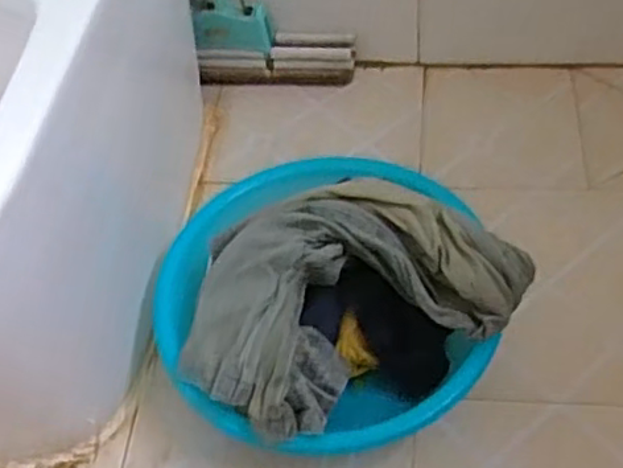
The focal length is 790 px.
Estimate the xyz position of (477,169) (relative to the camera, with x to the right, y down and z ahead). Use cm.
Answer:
(21.9, -8.5, 103.8)

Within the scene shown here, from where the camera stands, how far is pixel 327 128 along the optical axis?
1.135 m

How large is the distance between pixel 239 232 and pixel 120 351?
8.34 inches

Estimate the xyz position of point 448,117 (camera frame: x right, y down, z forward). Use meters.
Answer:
(0.193, -0.165, 1.107)

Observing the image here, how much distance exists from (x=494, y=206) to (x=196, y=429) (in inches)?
17.73

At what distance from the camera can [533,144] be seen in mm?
1030

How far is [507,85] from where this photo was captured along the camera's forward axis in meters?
1.113

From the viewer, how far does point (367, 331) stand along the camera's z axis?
0.829 m

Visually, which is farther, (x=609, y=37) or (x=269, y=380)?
(x=609, y=37)

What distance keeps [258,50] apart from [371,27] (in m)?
0.168

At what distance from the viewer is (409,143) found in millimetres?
1097

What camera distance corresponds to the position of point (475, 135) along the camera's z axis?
107.2cm

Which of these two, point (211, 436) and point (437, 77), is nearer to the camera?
point (211, 436)

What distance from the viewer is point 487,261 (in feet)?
2.332

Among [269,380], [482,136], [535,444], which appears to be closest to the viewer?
[269,380]

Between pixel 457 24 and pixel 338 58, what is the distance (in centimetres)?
17.9

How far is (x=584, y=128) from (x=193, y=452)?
690 millimetres

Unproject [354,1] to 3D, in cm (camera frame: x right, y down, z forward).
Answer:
(6.1, -32.9, 112.0)

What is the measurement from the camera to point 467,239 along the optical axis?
0.716 meters

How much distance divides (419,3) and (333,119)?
203 millimetres

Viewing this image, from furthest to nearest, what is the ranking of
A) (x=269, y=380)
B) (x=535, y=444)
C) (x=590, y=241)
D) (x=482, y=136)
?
(x=482, y=136) → (x=590, y=241) → (x=535, y=444) → (x=269, y=380)

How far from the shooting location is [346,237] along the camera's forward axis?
0.743m
